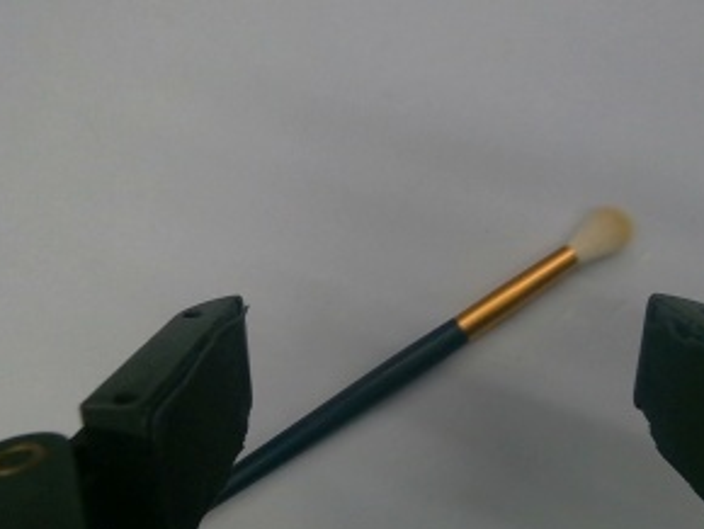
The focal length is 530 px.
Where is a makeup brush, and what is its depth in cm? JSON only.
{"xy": [600, 239], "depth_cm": 14.9}
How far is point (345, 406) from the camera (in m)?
0.138
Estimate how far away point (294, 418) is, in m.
0.142
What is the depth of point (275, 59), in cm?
17.2
